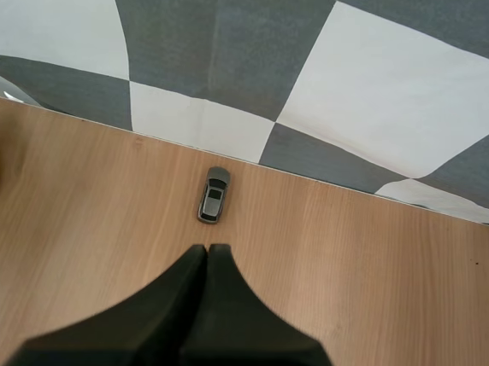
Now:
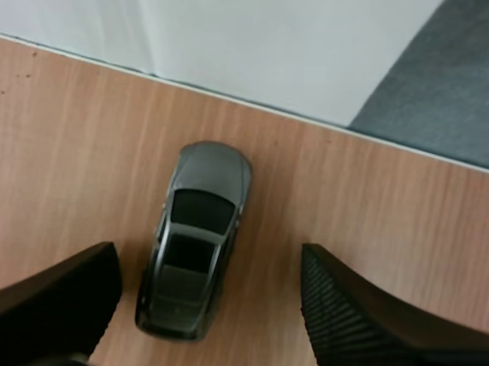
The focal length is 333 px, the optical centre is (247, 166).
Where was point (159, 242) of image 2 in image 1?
[202, 191]
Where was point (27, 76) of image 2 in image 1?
[157, 150]
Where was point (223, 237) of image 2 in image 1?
[223, 190]
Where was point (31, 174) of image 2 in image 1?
[161, 177]
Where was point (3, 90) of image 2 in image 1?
[152, 153]
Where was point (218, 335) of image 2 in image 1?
[217, 223]
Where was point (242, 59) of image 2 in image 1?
[221, 144]
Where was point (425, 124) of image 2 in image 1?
[274, 161]
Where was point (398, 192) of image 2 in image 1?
[268, 180]
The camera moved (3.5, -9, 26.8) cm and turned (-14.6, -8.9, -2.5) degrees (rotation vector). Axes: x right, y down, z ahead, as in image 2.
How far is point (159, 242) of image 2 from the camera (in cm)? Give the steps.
Same point in image 1: (202, 191)
Lens distortion: small
Corrected for the turn = (202, 191) rotated by (14.6, 8.9, 2.5) degrees = (255, 105)
Disparity in y = 105 − 242 = -137 px
Pixels from centre = 105 − 166 = -61 px
Depth = (focal length × move down − pixels from centre × move ahead) ÷ disparity = (333 × (-9) − (-61) × 26.8) ÷ (-137) = (-2997 − (-1634.8)) ÷ (-137) = -1362.2 ÷ (-137) = 9.9 cm
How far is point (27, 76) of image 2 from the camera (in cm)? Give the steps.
Same point in image 1: (157, 150)
Lens distortion: small
Corrected for the turn = (157, 150) rotated by (14.6, 8.9, 2.5) degrees = (211, 61)
Disparity in x = 211 − 27 = 184 px
Pixels from centre = 211 − 247 = -36 px
Depth = (focal length × move right − pixels from centre × move ahead) ÷ disparity = (333 × 3.5 − (-36) × 26.8) ÷ 184 = (1165.5 − (-964.8)) ÷ 184 = 2130.3 ÷ 184 = 11.6 cm
